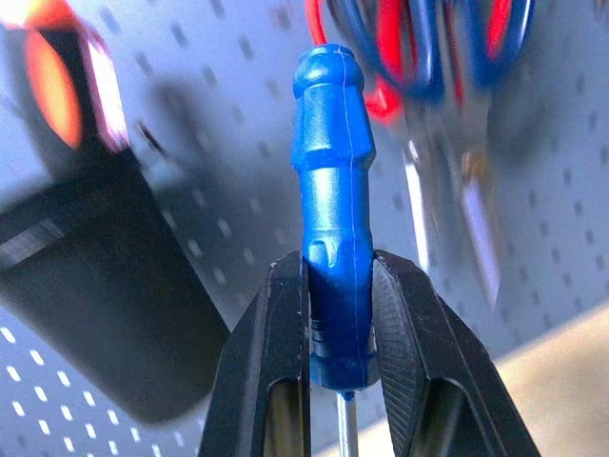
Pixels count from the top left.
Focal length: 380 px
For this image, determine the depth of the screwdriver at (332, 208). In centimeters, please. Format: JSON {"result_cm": 9.5}
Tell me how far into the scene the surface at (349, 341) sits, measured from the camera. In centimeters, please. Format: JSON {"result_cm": 9.4}
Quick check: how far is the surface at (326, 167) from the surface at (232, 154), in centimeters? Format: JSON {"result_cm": 13.5}
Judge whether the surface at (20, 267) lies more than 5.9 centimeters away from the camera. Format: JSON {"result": true}
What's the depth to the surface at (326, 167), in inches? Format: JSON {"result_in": 3.8}
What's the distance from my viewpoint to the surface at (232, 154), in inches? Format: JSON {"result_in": 8.7}
